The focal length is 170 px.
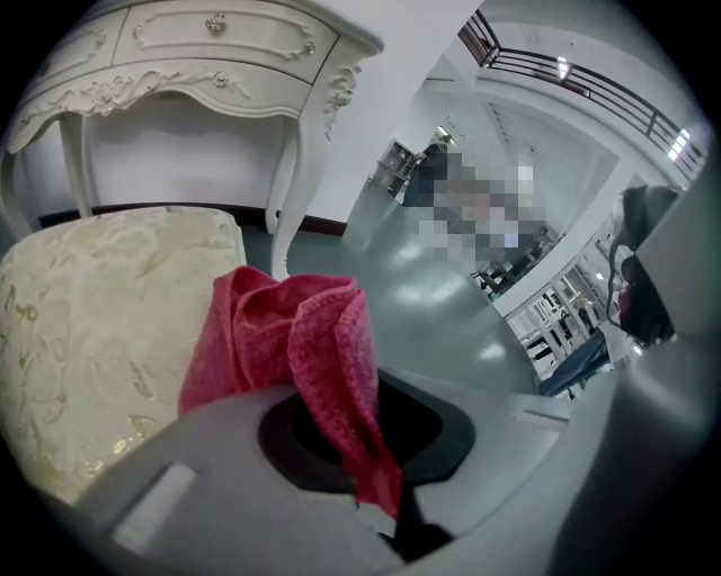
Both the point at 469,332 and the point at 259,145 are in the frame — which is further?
the point at 469,332

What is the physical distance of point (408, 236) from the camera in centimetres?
193.5

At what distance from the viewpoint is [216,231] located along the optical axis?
0.139m

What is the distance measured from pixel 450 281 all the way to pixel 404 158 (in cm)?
372.2

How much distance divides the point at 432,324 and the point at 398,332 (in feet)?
1.064

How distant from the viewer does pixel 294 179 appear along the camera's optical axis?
1.130 feet

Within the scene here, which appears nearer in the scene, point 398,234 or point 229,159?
point 229,159

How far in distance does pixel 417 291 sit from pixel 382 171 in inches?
152.19

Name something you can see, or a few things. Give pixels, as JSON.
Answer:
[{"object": "cream seat", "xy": [101, 326]}, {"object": "railing", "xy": [563, 79]}]

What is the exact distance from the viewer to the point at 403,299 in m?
1.053

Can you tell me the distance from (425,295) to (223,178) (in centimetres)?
138.4

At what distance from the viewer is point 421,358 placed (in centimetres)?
80.2

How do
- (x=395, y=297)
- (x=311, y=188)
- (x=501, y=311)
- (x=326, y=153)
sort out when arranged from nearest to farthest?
1. (x=326, y=153)
2. (x=311, y=188)
3. (x=395, y=297)
4. (x=501, y=311)

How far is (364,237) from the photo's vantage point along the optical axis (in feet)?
4.407

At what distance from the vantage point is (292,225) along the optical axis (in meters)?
0.438

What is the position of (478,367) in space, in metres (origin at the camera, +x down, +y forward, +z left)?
(0.555, 0.967, -0.807)

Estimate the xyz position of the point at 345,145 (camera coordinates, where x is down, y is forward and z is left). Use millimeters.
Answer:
(-677, 672, 74)

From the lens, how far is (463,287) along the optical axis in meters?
1.782
